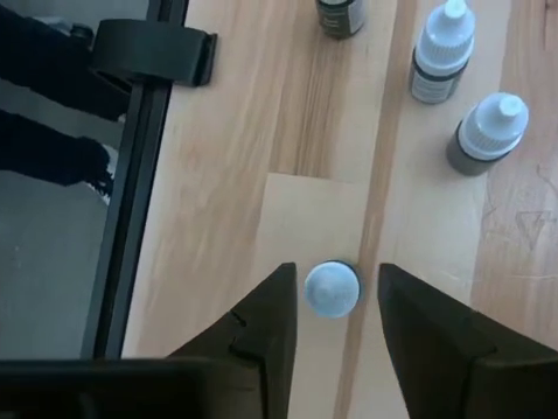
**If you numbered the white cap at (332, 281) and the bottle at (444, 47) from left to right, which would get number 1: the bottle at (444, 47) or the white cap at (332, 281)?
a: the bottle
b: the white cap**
b: the white cap

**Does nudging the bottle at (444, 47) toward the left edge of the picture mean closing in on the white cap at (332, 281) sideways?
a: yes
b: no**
a: yes

